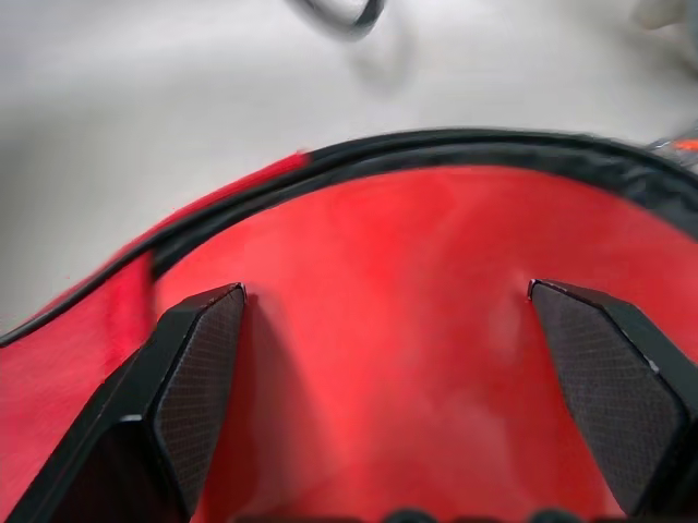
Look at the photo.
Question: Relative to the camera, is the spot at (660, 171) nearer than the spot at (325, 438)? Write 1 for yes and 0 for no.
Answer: 0

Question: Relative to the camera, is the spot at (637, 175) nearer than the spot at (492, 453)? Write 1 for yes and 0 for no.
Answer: 0

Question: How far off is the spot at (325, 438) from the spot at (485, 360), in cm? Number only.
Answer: 4

